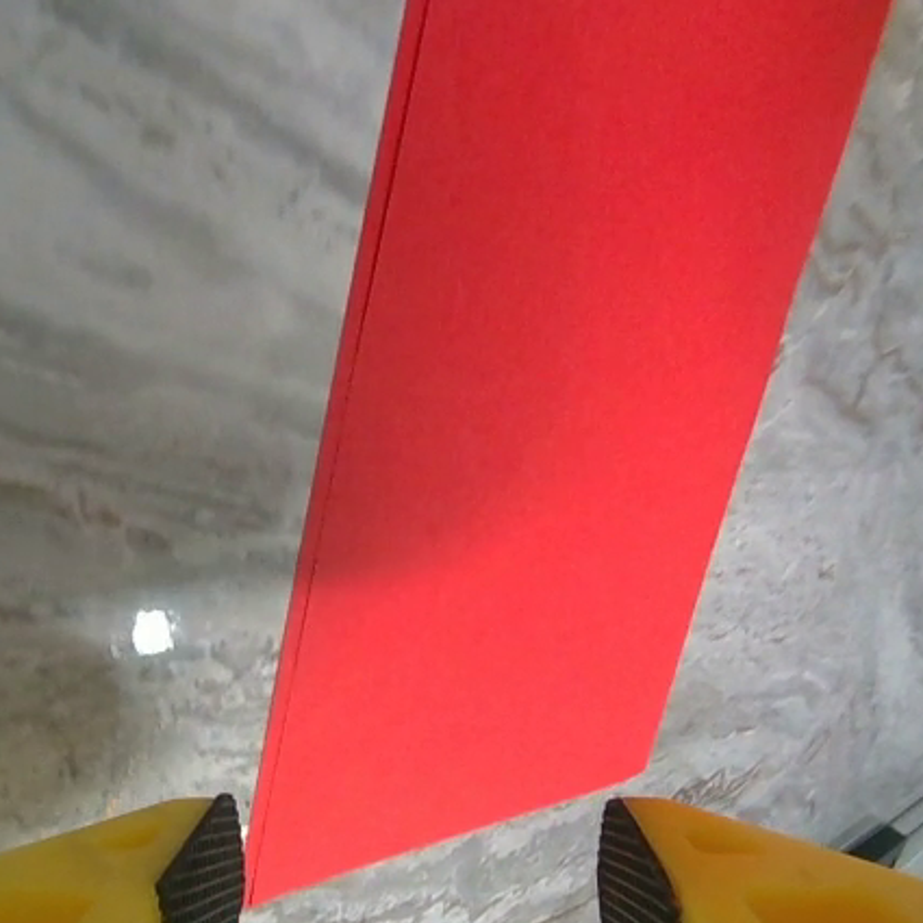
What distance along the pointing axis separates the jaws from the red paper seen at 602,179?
Approximately 2.0 in.
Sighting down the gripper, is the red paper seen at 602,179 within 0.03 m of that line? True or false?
False.
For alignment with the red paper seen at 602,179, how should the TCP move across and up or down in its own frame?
Right: 0.9 in; up: 2.5 in.
